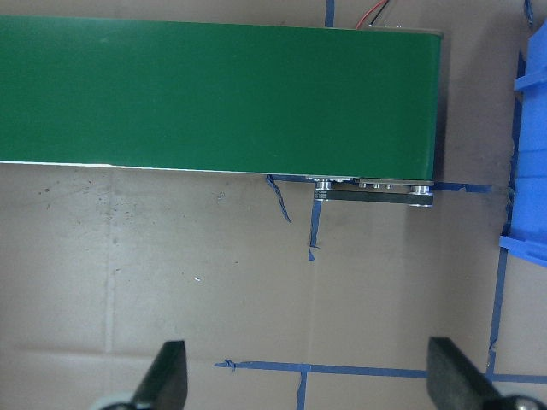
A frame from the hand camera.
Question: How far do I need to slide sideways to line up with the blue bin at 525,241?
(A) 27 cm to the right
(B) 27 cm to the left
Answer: (A) 27 cm to the right

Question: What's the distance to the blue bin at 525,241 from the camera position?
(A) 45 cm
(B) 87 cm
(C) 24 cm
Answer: (A) 45 cm

